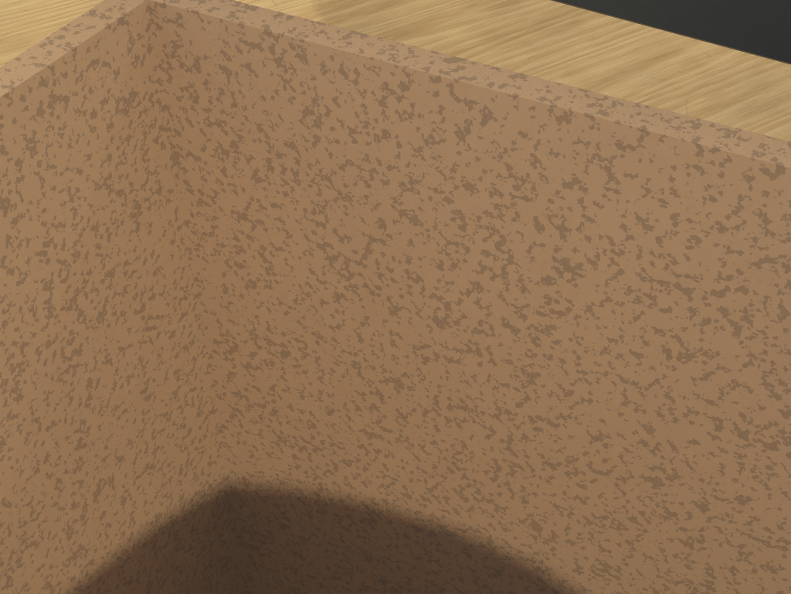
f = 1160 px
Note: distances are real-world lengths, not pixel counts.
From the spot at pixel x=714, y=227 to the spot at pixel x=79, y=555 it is 145 mm.
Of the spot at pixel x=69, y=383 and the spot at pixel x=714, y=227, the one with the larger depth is the spot at pixel x=69, y=383.
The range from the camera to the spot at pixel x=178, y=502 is 270 mm.
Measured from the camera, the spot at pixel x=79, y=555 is 240 mm away.
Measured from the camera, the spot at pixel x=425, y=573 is 270 mm away.
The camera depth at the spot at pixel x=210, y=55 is 205 mm.
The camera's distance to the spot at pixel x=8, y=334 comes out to 199 mm.
